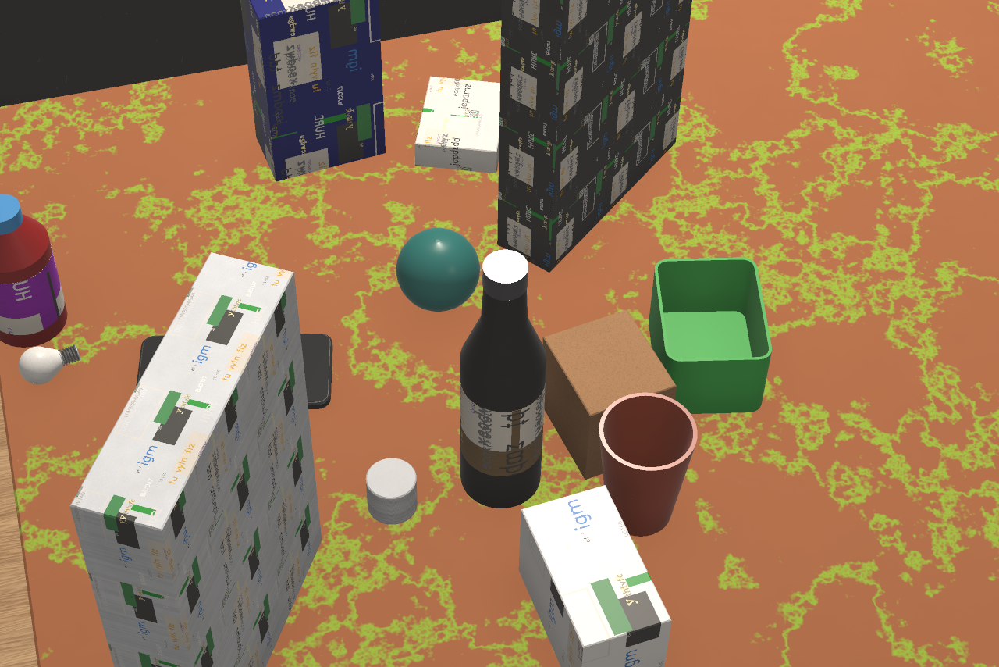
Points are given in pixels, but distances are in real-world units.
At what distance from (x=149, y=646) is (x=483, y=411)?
0.297 metres

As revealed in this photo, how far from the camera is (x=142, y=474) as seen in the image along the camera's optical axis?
1039 mm

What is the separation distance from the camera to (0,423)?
92.91 inches

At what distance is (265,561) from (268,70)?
1.492 feet

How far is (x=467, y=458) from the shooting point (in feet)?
4.446

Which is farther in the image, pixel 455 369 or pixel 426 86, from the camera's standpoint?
pixel 426 86

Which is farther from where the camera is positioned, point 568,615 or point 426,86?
point 426,86

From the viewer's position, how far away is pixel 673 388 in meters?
1.358

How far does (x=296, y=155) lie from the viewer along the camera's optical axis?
1.584 metres

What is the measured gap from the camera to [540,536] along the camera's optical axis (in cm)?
127.2

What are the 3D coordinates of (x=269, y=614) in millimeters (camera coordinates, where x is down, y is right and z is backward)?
(190, -156, -1268)

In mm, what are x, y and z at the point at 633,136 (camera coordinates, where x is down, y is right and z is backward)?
(-163, 111, -1546)

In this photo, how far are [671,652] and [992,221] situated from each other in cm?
51.4

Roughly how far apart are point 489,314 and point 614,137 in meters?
0.323

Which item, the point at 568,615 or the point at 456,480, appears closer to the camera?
the point at 568,615

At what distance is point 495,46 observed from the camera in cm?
171.6

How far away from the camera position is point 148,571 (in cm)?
105.3

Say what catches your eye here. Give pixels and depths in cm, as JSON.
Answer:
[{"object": "box", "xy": [591, 584], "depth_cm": 124.7}, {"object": "bin", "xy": [711, 327], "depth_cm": 149.4}]
